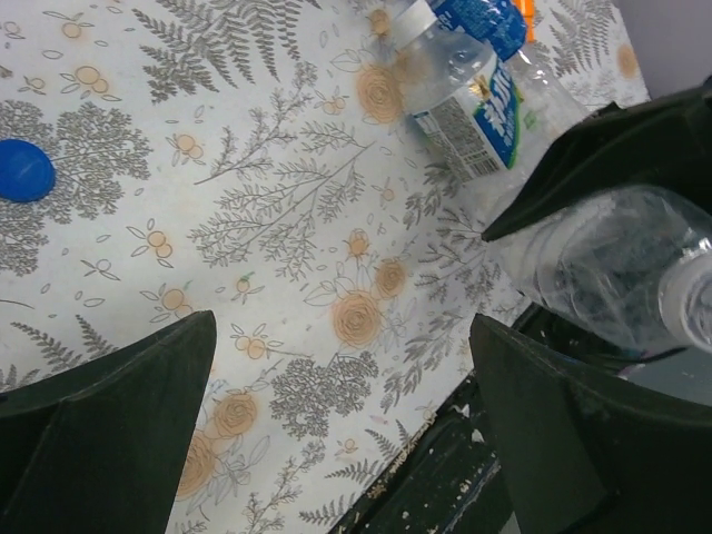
[request] With the camera turning rightward, would whatever is at the centre of the current view leave the shot later or earlier than the bottle near (619, 261)?
[reply] earlier
[request] If the blue cap near (26, 166) were slid straight toward the bottle near (619, 261), would it move left or right across the image?
[reply] right
[request] Which side should I shove the blue cap near (26, 166) from, left or right, so it slides out of the frame across the closer side edge?
[reply] right
